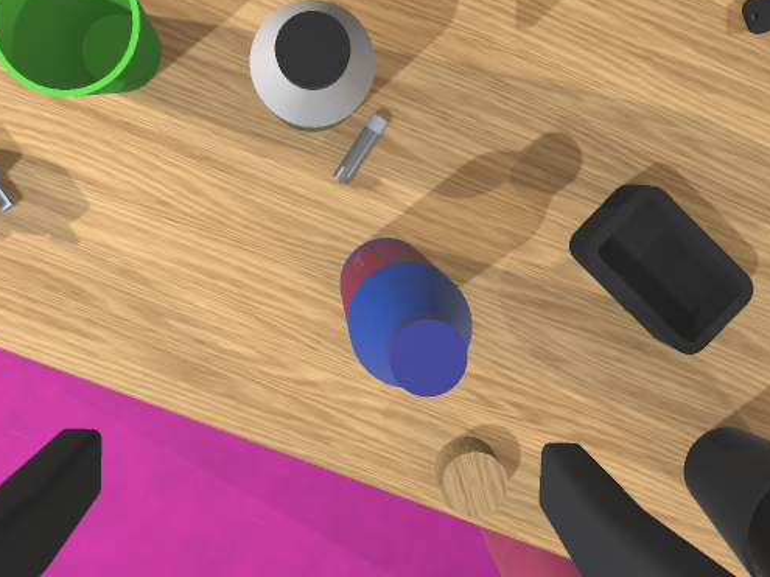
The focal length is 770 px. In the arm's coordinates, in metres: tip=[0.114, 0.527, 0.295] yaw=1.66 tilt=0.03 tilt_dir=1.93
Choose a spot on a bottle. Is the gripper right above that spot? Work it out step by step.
Bottle: at (405, 318)
Where the gripper would land: (315, 264)
Gap right in the picture ≈ 0.034 m
Gap up in the picture ≈ 0.002 m
Picture right, in the arm's axes = (cos(yaw), sin(yaw)) = (cos(1.66), sin(1.66)) = (-0.089, 0.996)
Picture up, in the arm's axes = (-sin(yaw), cos(yaw)) = (-0.996, -0.089)
Move = gap right × picture right + gap up × picture up = 0.034 × (-0.089, 0.996) + 0.002 × (-0.996, -0.089) = (-0.005, 0.034) m
New position = tip + move = (0.114, 0.527) + (-0.005, 0.034) = (0.109, 0.561) m
Distance to move = √((-0.005)² + 0.034²) = 0.034 m
Lined up (within 0.02 m)? 0.034 ≥ 0.02, so no
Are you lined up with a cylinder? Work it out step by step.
Cylinder: at (470, 476)
Where the gripper would land: (315, 264)
Gap right in the picture ≈ 0.094 m
Gap up in the picture ≈ -0.118 m
Picture right, in the arm's axes = (cos(yaw), sin(yaw)) = (cos(1.66), sin(1.66)) = (-0.089, 0.996)
Picture up, in the arm's axes = (-sin(yaw), cos(yaw)) = (-0.996, -0.089)
Move = gap right × picture right + gap up × picture up = 0.094 × (-0.089, 0.996) + (-0.118) × (-0.996, -0.089) = (0.109, 0.104) m
New position = tip + move = (0.114, 0.527) + (0.109, 0.104) = (0.223, 0.631) m
Distance to move = √(0.109² + 0.104²) = 0.151 m
Lined up (within 0.02 m)? 0.151 ≥ 0.02, so no
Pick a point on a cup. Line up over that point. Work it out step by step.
Cup: at (70, 24)
Where the gripper would land: (315, 264)
Gap right in the picture ≈ -0.138 m
Gap up in the picture ≈ 0.130 m
Picture right, in the arm's axes = (cos(yaw), sin(yaw)) = (cos(1.66), sin(1.66)) = (-0.089, 0.996)
Picture up, in the arm's axes = (-sin(yaw), cos(yaw)) = (-0.996, -0.089)
Move = gap right × picture right + gap up × picture up = -0.138 × (-0.089, 0.996) + 0.130 × (-0.996, -0.089) = (-0.117, -0.149) m
New position = tip + move = (0.114, 0.527) + (-0.117, -0.149) = (-0.003, 0.378) m
Distance to move = √((-0.117)² + (-0.149)²) = 0.189 m
Lined up before moving (within 0.02 m)? 0.189 ≥ 0.02, so no
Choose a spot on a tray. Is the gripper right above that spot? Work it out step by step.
Tray: at (661, 266)
Where the gripper would land: (315, 264)
Gap right in the picture ≈ 0.209 m
Gap up in the picture ≈ 0.005 m
Picture right, in the arm's axes = (cos(yaw), sin(yaw)) = (cos(1.66), sin(1.66)) = (-0.089, 0.996)
Picture up, in the arm's axes = (-sin(yaw), cos(yaw)) = (-0.996, -0.089)
Move = gap right × picture right + gap up × picture up = 0.209 × (-0.089, 0.996) + 0.005 × (-0.996, -0.089) = (-0.024, 0.208) m
New position = tip + move = (0.114, 0.527) + (-0.024, 0.208) = (0.090, 0.735) m
Distance to move = √((-0.024)² + 0.208²) = 0.209 m
Lined up (within 0.02 m)? 0.209 ≥ 0.02, so no
